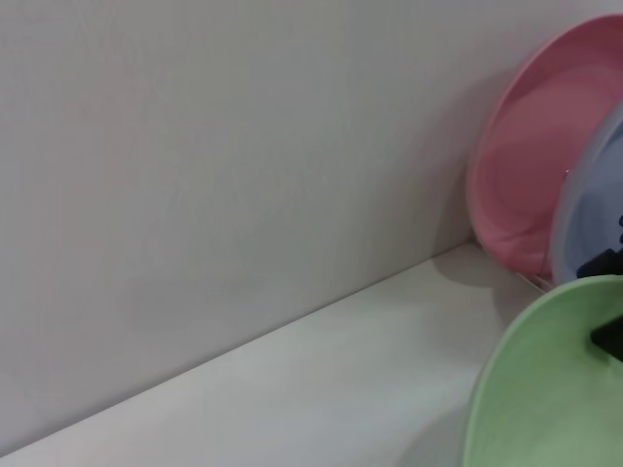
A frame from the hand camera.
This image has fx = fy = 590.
> Point to the lilac plate. Don't guess: give "skip" if it isn't shown.
column 589, row 208
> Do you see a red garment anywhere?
nope
> Find a pink plate and give the pixel. Don't guess: give "skip" if it isn't shown.
column 516, row 186
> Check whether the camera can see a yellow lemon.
nope
